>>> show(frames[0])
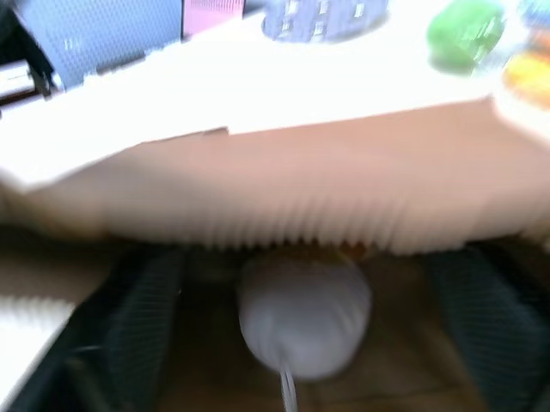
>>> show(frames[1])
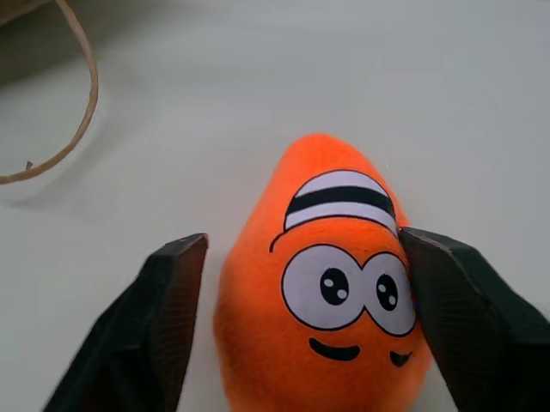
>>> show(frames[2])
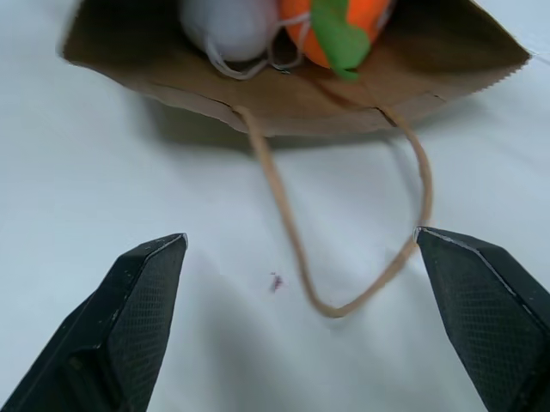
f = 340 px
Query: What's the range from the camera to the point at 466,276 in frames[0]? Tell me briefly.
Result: Roughly 7.0 cm from the viewpoint.
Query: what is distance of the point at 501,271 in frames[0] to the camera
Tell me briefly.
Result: Roughly 6.3 cm from the viewpoint.
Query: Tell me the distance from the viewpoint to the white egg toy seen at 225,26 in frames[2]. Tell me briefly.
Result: That's 16.7 cm.
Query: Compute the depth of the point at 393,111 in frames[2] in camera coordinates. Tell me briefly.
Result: I'd estimate 17.7 cm.
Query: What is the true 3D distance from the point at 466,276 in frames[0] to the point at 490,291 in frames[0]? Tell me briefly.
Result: Close to 0.6 cm.
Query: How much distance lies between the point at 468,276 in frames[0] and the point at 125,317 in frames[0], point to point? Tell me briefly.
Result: 6.7 cm or so.
